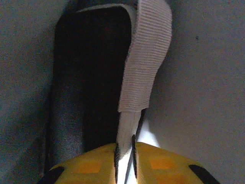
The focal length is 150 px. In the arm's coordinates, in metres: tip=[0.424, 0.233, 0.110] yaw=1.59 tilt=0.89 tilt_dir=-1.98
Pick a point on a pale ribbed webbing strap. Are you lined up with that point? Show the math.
Pale ribbed webbing strap: at (145, 61)
Where the gripper would land, going straight down: (125, 148)
Offset right in the picture: about 0.011 m
Offset up in the picture: about 0.053 m
Picture right, in the arm's axes = (cos(yaw), sin(yaw)) = (cos(1.59), sin(1.59)) = (-0.019, 1.000)
Picture up, in the arm's axes = (-sin(yaw), cos(yaw)) = (-1.000, -0.019)
Move = offset right * picture right + offset up * picture up = 0.011 * (-0.019, 1.000) + 0.053 * (-1.000, -0.019) = (-0.053, 0.010) m
Target = tip + move = (0.424, 0.233) + (-0.053, 0.010) = (0.371, 0.243) m
Distance to move = sqrt((-0.053)^2 + 0.010^2) = 0.054 m
Lined up (within 0.02 m)? 0.054 >= 0.02, so no
